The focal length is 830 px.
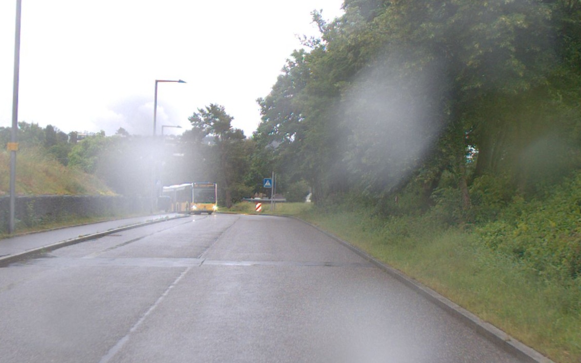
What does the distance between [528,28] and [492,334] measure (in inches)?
515

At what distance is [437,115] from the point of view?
21.5 meters

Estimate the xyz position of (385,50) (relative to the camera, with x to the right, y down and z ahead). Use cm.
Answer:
(232, -302, 2004)

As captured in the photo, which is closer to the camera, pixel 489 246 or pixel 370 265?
pixel 489 246

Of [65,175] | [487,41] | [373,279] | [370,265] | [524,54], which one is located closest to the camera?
[373,279]

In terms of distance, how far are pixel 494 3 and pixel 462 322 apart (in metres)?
10.7

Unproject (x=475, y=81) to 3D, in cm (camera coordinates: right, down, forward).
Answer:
(424, -219, 1884)

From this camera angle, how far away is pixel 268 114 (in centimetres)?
6307

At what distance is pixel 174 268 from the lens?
1492cm

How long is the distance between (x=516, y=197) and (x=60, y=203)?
17.8 m

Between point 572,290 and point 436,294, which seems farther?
point 436,294

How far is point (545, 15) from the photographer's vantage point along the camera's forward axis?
64.6 feet

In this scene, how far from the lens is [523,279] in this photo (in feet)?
36.8

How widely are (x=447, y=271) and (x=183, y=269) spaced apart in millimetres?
4713

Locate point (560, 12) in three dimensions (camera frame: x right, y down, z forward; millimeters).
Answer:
(7374, -4404, 22500)

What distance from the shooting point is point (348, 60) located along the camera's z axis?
1472 inches

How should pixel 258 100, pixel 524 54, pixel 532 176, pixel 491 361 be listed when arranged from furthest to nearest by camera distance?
pixel 258 100, pixel 532 176, pixel 524 54, pixel 491 361

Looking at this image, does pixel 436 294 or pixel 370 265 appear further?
pixel 370 265

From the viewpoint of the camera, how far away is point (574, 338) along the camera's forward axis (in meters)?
7.41

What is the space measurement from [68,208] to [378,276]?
19.8m

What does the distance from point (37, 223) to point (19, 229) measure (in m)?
2.56

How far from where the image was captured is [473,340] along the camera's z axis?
812 cm

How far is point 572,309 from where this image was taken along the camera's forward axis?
28.7 ft
